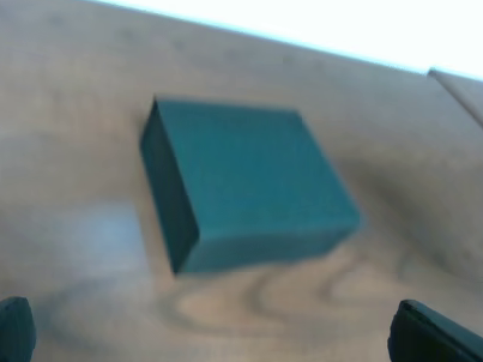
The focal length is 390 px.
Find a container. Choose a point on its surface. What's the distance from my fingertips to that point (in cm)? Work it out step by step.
Where the fingertips would meet: pixel (205, 319), depth ~ 9.5 cm
Container: pixel (248, 181), depth ~ 39.9 cm
Forward = object depth - fingertip depth = 39.9 - 9.5 = 30.4 cm
Right of the fingertips ~ 4.1 cm
Down from the fingertips ~ -3.4 cm
Total distance = sqrt(forward**2 + right**2 + down**2) = sqrt(30.4**2 + 4.1**2 + (-3.4)**2) = 30.9 cm
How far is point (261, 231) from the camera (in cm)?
36.8
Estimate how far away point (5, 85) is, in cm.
47.5
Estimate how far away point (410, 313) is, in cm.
8.7
